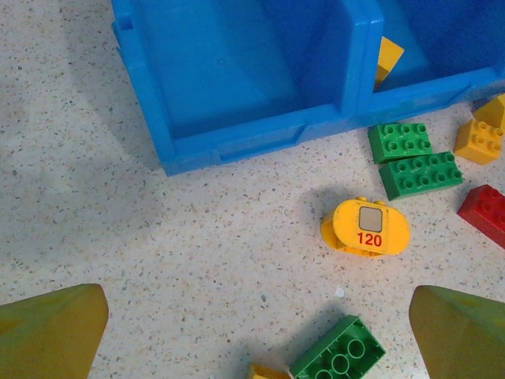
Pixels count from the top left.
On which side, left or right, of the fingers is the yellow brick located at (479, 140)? Horizontally, the yellow brick located at (479, 140) is offset from the gripper to the right.
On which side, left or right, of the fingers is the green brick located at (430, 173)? Horizontally, the green brick located at (430, 173) is offset from the gripper to the right.
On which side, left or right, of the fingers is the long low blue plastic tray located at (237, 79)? Horizontally, the long low blue plastic tray located at (237, 79) is offset from the gripper to the left.
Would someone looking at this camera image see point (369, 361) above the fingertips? No.
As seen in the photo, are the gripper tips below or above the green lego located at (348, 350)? The gripper tips appear above the green lego located at (348, 350) in the photo.
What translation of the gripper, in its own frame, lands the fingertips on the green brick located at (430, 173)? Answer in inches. The TCP reaches the green brick located at (430, 173) after a tool-frame translation of 6.1 inches right, 1.5 inches down and 7.3 inches forward.
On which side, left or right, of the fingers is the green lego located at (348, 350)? Horizontally, the green lego located at (348, 350) is offset from the gripper to the right.
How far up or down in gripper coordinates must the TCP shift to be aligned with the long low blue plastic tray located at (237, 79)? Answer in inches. The TCP, moving up or down in gripper coordinates to center on the long low blue plastic tray located at (237, 79), needs to go 1.3 inches up.
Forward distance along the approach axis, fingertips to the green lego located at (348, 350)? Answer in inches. In the gripper's forward direction, the gap from the tips to the green lego located at (348, 350) measures 3.0 inches.
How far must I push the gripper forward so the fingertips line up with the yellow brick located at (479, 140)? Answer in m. Looking down the gripper's axis, the fingertips are behind the yellow brick located at (479, 140) by 0.213 metres.
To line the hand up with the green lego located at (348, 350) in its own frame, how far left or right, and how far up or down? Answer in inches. In gripper coordinates, pointing the fingers straight at the green lego located at (348, 350) calls for a shift of 2.6 inches right and 5.2 inches down.
